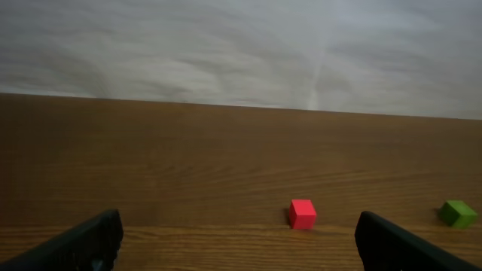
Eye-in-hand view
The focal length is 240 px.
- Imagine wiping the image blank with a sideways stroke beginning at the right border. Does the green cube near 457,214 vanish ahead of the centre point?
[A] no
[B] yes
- [B]
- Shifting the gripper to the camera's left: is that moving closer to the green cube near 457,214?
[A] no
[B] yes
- [A]
